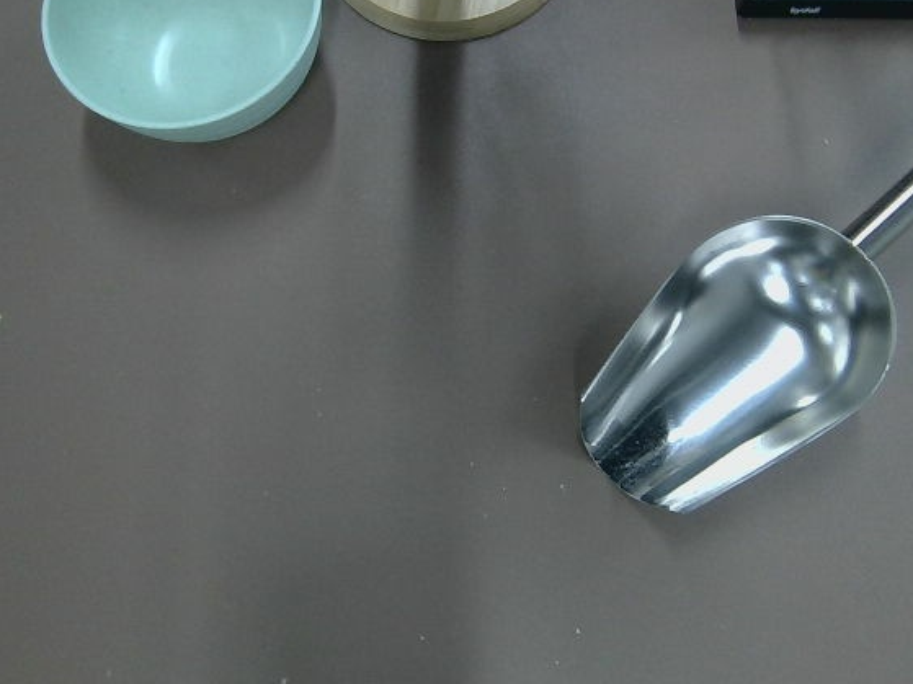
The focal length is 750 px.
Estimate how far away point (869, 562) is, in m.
0.346
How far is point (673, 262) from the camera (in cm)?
38.3
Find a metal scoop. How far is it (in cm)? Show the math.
Position in the image: (765, 342)
Edge pixels: (754, 219), (863, 401)
Size in pixels = sqrt((863 - 754)**2 + (401 - 219)**2) = 212 px
Real size ~ 9.2 cm
Depth = focal length * real size / size in pixels = 750 * 9.2 / 212 = 32.5 cm
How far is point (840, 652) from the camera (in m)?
0.337
